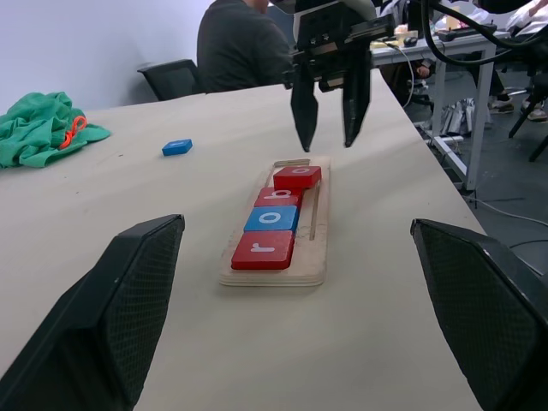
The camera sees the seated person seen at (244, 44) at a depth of 1001 millimetres.
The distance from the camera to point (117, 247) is 71 millimetres.
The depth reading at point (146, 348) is 73 millimetres.
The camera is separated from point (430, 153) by 293 millimetres.
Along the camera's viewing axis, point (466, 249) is 75 millimetres out.
